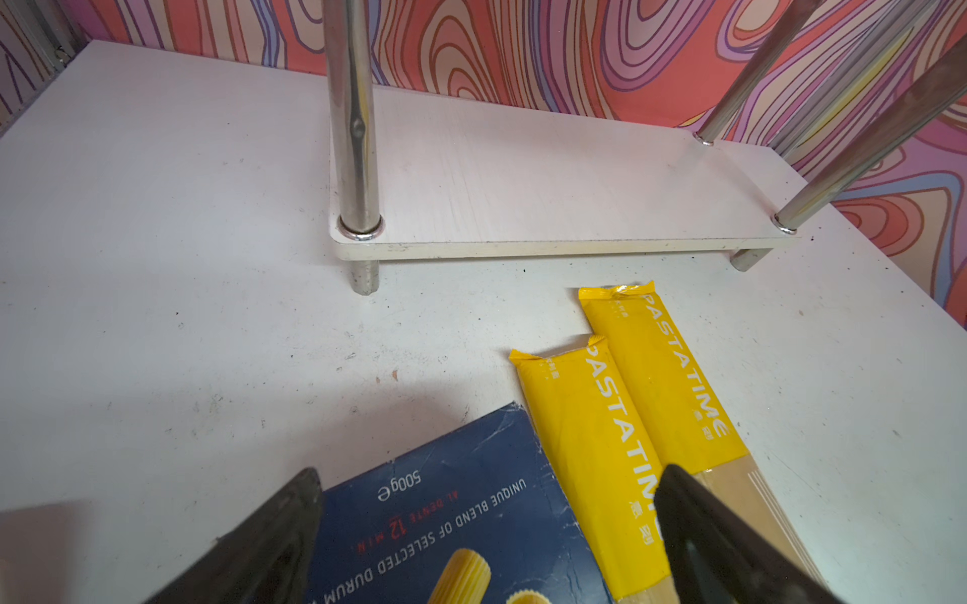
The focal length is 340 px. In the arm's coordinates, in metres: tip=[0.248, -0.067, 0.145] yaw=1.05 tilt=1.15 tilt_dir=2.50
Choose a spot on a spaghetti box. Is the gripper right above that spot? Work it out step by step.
Spaghetti box: pixel (455, 525)
Spot straight below the gripper: (444, 525)
Error right in the image ≈ 0.004 m
Error up in the image ≈ 0.000 m
Image right, in the arm's axes = (cos(yaw), sin(yaw)) = (cos(1.05), sin(1.05)) = (0.498, 0.867)
Image up, in the arm's axes = (-sin(yaw), cos(yaw)) = (-0.867, 0.498)
Move = error right × image right + error up × image up = 0.004 × (0.498, 0.867) + 0.000 × (-0.867, 0.498) = (0.002, 0.003) m
Goal = tip + move = (0.248, -0.067) + (0.002, 0.003) = (0.250, -0.064) m
Length of the move = √(0.002² + 0.003²) = 0.004 m
Lined up (within 0.02 m)? 0.004 < 0.02, so yes
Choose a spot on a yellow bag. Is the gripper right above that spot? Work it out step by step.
Yellow bag: pixel (696, 439)
Spot straight below the gripper: (444, 525)
Error right in the image ≈ 0.192 m
Error up in the image ≈ 0.058 m
Image right, in the arm's axes = (cos(yaw), sin(yaw)) = (cos(1.05), sin(1.05)) = (0.498, 0.867)
Image up, in the arm's axes = (-sin(yaw), cos(yaw)) = (-0.867, 0.498)
Move = error right × image right + error up × image up = 0.192 × (0.498, 0.867) + 0.058 × (-0.867, 0.498) = (0.045, 0.195) m
Goal = tip + move = (0.248, -0.067) + (0.045, 0.195) = (0.293, 0.128) m
Length of the move = √(0.045² + 0.195²) = 0.200 m
Lined up (within 0.02 m)? 0.200 ≥ 0.02, so no
